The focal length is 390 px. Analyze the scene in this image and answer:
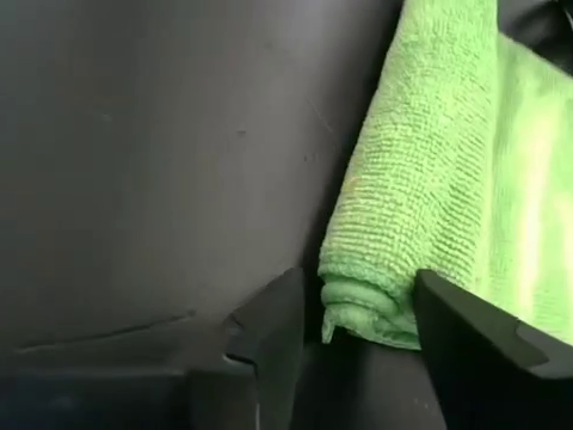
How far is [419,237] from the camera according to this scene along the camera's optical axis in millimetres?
101

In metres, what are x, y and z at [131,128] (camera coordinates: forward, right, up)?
(0.129, -0.049, 0.028)

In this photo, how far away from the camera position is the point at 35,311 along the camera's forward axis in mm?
106

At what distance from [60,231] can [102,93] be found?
0.152ft

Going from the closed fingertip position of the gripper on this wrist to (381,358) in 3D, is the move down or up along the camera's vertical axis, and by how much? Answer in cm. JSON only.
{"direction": "down", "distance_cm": 2.8}

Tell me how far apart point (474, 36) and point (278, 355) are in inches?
4.94

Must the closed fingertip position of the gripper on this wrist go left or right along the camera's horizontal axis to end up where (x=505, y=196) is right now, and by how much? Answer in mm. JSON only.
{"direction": "right", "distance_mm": 64}

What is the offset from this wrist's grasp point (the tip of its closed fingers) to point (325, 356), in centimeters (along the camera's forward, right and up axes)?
(1.0, -0.9, -2.4)

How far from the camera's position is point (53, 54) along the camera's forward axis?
0.128 m

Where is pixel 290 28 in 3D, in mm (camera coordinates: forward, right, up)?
(160, 2, 77)

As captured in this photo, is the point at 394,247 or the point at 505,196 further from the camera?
the point at 505,196

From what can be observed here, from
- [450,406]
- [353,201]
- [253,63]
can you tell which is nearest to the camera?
[450,406]

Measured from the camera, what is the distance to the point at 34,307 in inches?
4.16

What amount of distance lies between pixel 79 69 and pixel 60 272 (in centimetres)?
6.5

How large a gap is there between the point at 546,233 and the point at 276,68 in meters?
0.123

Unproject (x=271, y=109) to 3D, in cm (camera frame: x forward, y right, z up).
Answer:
(14.6, -0.5, 4.0)

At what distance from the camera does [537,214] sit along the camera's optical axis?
0.465ft

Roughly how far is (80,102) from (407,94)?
0.102m

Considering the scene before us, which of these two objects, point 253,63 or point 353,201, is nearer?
point 353,201

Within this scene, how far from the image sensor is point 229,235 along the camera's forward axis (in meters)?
0.127

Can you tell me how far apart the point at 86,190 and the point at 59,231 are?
0.045 ft

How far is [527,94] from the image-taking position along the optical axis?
0.164 metres

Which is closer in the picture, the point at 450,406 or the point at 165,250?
the point at 450,406

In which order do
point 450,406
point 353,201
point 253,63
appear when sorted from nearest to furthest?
point 450,406 → point 353,201 → point 253,63

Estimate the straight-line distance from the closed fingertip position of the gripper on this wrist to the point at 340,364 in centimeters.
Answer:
3.0

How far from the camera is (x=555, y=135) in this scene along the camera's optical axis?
16.1cm

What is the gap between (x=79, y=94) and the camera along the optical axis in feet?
0.417
